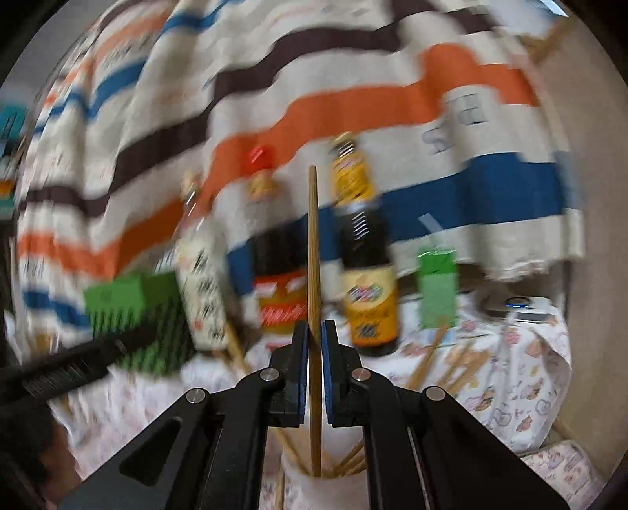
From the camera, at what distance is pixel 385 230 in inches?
9.55

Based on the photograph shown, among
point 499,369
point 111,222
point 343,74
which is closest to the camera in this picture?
point 499,369

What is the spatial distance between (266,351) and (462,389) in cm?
25.5

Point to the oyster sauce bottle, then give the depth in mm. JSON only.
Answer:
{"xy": [362, 251], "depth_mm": 237}

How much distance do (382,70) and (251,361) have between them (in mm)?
423

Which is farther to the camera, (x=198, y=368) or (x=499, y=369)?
(x=198, y=368)

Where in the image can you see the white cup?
[325, 490]

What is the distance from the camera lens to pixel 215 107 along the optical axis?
272mm

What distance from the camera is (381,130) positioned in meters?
0.25

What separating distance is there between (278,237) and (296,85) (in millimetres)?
199

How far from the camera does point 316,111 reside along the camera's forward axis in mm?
247

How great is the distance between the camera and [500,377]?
0.675 ft

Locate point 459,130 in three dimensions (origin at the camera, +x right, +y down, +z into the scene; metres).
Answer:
(0.145, -0.134, 0.181)

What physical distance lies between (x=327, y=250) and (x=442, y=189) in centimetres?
16.7

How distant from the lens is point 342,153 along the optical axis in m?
0.24

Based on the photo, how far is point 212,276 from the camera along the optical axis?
0.893ft

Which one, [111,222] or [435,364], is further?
[111,222]

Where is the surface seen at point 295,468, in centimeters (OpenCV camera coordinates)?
(-1.6, 17.0, 14.8)

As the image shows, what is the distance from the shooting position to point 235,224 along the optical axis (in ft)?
0.96
